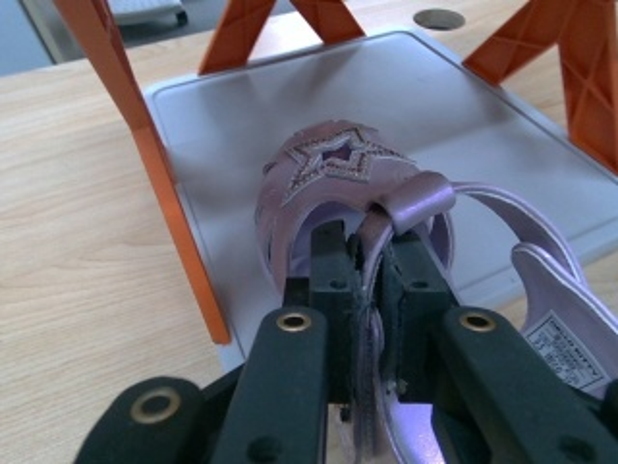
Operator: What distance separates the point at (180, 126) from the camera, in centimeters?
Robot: 28.3 cm
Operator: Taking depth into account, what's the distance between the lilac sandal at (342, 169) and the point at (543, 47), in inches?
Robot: 8.2 in
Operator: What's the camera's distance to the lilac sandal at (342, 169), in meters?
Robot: 0.118 m
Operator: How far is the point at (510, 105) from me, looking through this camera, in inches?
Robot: 11.1 in
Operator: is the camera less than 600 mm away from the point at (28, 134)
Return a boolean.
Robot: True
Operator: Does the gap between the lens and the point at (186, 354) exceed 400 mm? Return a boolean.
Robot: False
